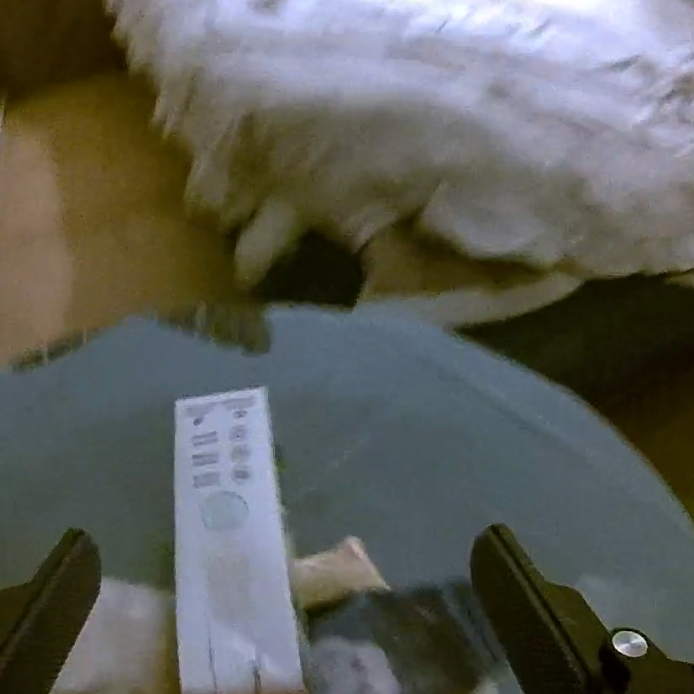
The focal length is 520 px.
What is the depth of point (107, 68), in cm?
153.7
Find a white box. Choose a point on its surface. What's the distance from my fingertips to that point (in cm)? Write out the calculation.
Where the fingertips would meet: pixel (283, 546), depth: about 12.9 cm
White box: pixel (232, 575), depth: about 17.1 cm
Ahead = object depth - fingertip depth = 17.1 - 12.9 = 4.2 cm
Right of the fingertips: about -1.7 cm
Down from the fingertips: about 2.2 cm
Straight-line distance = sqrt(ahead^2 + right^2 + down^2) = sqrt(4.2^2 + (-1.7)^2 + 2.2^2) = 5.0 cm
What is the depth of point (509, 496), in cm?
25.1
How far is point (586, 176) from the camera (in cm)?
49.6
